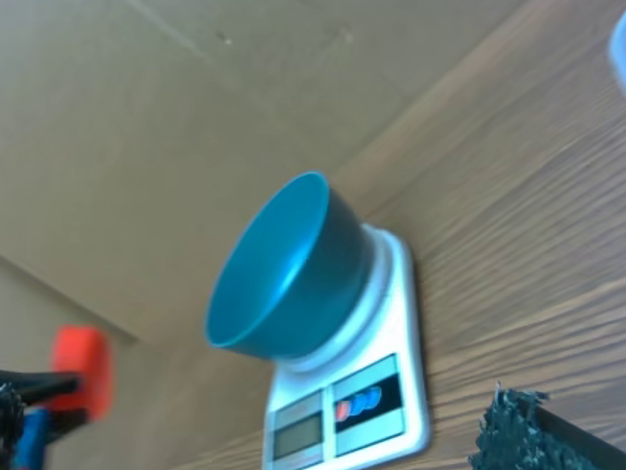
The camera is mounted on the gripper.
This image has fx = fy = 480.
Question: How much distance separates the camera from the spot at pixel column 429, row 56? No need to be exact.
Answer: 57 centimeters

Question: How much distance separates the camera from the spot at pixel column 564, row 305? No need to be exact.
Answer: 28 centimeters

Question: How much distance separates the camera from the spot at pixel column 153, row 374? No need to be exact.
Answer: 81 centimeters

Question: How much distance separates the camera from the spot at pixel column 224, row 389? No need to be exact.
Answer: 56 centimeters

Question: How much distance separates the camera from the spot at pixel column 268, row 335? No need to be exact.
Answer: 34 centimeters

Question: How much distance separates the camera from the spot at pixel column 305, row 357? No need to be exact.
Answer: 38 centimeters

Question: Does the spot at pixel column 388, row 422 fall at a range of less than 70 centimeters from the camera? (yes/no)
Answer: Yes

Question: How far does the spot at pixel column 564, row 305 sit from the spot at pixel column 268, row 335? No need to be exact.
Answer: 19 centimeters

